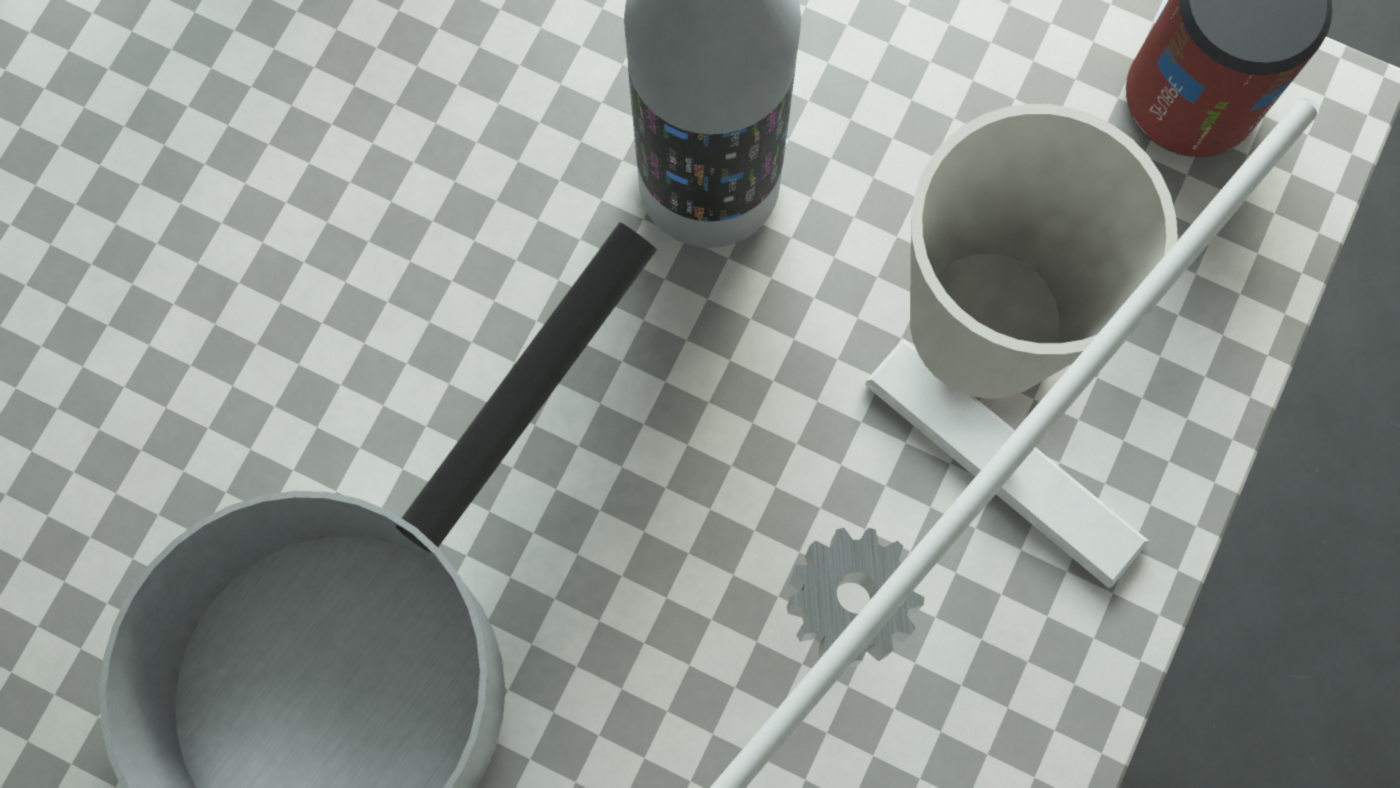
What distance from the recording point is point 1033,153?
1.582ft

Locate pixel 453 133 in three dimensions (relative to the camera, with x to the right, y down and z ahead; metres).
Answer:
(-0.133, -0.141, 0.894)

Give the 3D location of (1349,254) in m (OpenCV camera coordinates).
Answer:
(0.628, -0.135, 1.599)

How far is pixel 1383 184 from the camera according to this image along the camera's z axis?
161.7 cm

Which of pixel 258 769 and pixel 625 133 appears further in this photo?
pixel 625 133

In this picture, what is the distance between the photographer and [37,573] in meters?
0.83

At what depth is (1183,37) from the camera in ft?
2.62

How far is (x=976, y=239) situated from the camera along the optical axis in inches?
20.95

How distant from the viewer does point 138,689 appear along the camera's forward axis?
2.507 ft

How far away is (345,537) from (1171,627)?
16.43 inches

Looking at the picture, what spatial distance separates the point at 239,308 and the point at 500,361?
14.1 cm

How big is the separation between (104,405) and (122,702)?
0.592 feet

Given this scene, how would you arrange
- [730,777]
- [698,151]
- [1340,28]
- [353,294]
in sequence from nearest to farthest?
[730,777]
[698,151]
[353,294]
[1340,28]

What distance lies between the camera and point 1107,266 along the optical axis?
496mm

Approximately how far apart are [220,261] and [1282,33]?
0.55 meters

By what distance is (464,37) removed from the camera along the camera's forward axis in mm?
908

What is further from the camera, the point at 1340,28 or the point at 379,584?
the point at 1340,28
